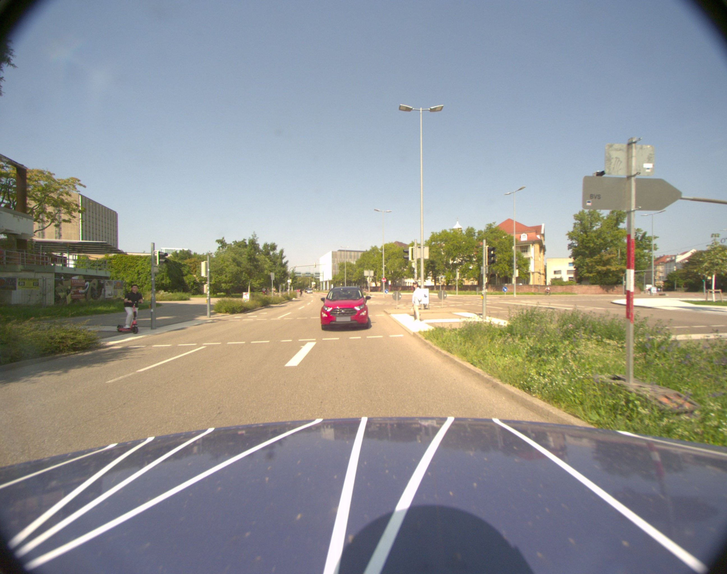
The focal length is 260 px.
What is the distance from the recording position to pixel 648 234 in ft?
189

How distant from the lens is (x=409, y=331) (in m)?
9.15

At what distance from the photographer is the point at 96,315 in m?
14.1

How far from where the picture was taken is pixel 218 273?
35.9m

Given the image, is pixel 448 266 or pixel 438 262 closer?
pixel 438 262

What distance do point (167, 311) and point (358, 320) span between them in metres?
16.1

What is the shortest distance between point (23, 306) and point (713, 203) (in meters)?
35.7

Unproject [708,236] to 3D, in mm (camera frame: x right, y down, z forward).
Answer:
(30031, -4705, 22345)

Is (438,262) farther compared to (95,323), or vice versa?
(438,262)

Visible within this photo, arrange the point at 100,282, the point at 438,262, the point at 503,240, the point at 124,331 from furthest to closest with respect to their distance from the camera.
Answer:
the point at 503,240
the point at 438,262
the point at 100,282
the point at 124,331

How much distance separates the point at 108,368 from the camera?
5.87 metres

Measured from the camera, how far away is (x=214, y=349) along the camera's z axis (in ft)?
24.3

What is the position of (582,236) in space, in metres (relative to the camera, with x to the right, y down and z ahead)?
(56.23, -13.84, 65.89)

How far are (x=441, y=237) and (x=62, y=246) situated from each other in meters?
84.7

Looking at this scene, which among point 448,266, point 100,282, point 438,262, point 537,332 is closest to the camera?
point 537,332

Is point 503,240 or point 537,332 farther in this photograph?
point 503,240

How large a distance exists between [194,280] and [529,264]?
242 feet

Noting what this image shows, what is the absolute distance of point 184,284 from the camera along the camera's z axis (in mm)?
40053

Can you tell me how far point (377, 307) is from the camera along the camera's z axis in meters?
20.6

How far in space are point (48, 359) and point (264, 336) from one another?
5080mm

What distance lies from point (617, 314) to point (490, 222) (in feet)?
202

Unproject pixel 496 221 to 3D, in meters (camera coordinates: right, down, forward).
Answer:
(34.80, -18.10, 67.58)

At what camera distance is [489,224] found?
222 ft
